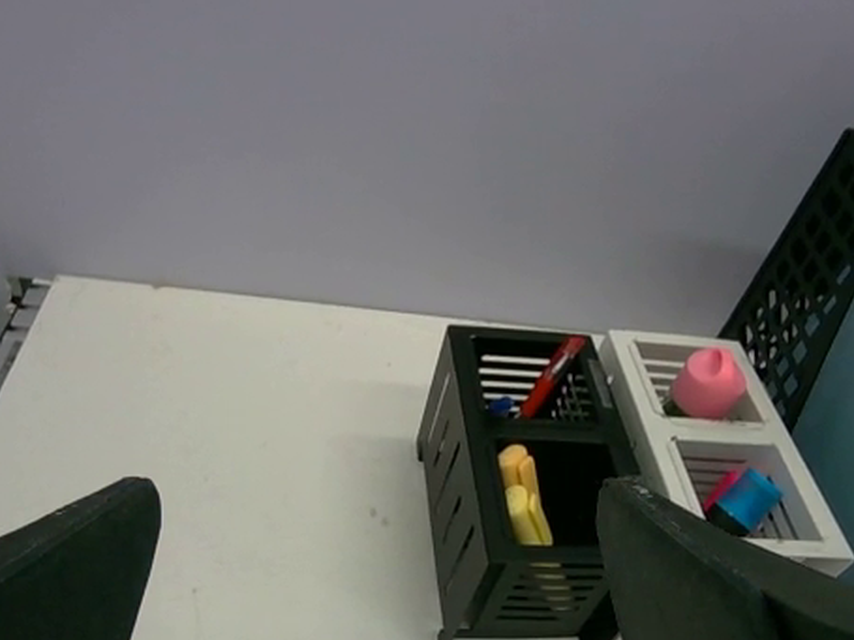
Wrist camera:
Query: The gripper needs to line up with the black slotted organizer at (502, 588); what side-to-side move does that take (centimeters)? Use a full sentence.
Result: The off-center distance of the black slotted organizer at (502, 588) from the gripper centerline is 6.1 cm to the right.
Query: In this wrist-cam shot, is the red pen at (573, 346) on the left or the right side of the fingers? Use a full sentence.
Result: Aligning the TCP with the red pen at (573, 346) requires a shift to the right.
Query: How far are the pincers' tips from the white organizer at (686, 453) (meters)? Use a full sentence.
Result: Measured from the fingertips, the white organizer at (686, 453) is 0.375 m away.
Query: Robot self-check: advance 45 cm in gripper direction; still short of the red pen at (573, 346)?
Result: no
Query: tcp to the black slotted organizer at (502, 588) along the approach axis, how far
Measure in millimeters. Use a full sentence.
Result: Measured along the approach axis, the fingertips are short of the black slotted organizer at (502, 588) by 103 mm.
